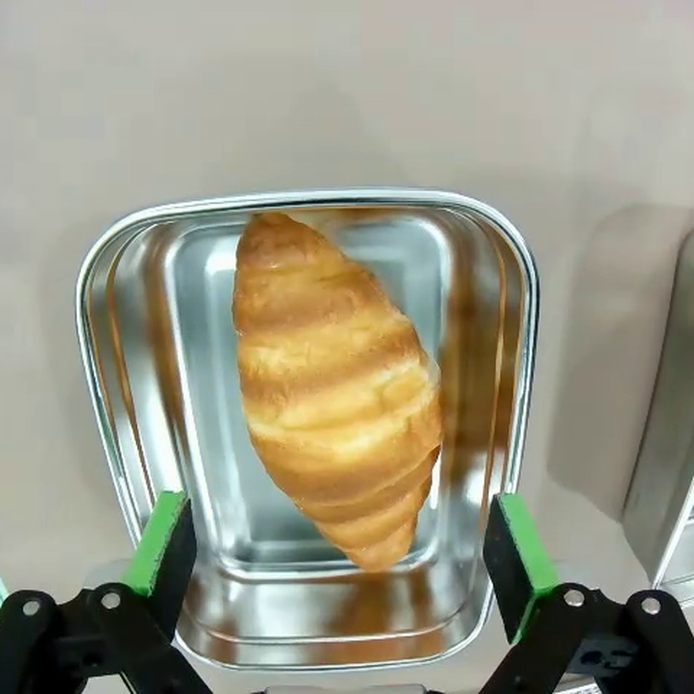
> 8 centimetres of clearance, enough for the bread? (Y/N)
Y
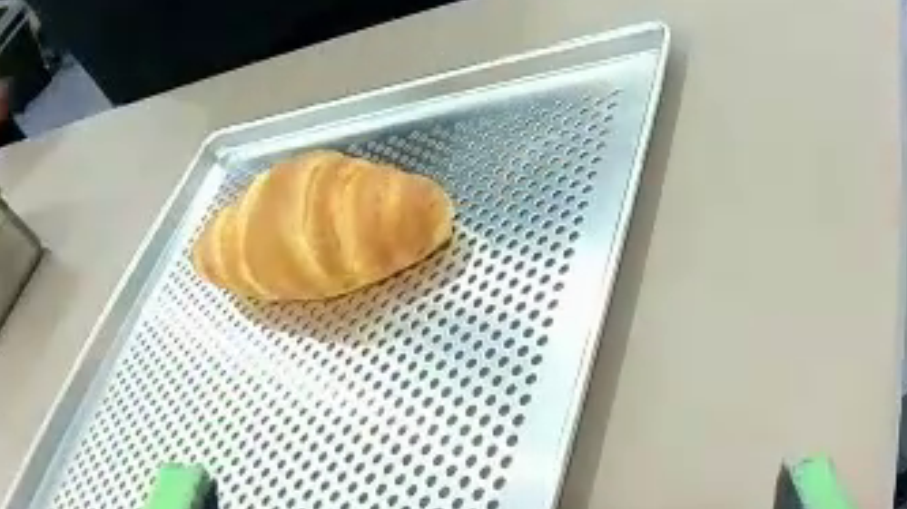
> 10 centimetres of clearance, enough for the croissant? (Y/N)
Y
